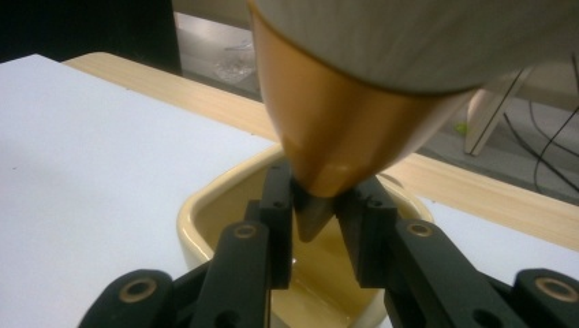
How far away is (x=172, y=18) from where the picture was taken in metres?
1.208

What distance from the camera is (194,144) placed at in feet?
1.050

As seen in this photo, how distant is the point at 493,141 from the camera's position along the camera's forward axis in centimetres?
154.0

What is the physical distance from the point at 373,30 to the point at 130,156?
12.24 inches

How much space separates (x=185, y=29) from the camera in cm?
241.4

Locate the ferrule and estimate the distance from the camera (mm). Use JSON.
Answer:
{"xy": [342, 129], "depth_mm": 53}

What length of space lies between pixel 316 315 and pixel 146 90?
1.276 ft

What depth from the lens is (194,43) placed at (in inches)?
87.30

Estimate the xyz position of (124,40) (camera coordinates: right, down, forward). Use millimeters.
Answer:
(-652, -490, 1170)

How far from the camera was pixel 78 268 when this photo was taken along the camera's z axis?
206mm

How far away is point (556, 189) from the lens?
1.290m

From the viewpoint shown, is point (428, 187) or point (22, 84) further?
point (22, 84)

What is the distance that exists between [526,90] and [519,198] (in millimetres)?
1167

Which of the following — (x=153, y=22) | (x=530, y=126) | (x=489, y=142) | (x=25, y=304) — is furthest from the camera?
(x=530, y=126)

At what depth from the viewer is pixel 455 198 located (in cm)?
31.1

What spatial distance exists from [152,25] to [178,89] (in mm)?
944

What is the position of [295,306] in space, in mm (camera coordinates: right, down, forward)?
(4, 96, 200)

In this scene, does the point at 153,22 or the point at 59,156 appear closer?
the point at 59,156
